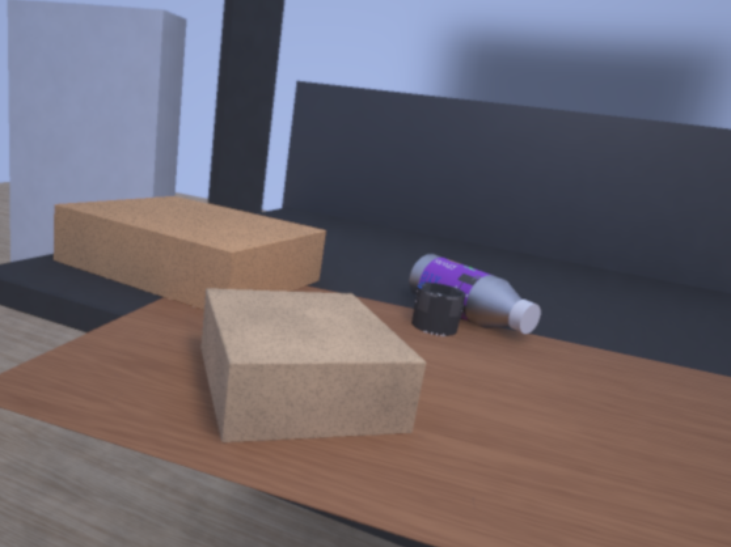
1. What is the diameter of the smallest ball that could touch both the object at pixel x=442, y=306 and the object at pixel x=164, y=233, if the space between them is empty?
132 millimetres
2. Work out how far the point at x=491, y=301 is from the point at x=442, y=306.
57 millimetres
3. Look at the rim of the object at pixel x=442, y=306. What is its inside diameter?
40 millimetres
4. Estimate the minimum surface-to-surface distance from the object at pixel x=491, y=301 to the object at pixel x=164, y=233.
104 millimetres
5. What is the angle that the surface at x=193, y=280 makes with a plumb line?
0 degrees
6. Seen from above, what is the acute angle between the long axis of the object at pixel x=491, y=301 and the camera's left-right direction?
51 degrees
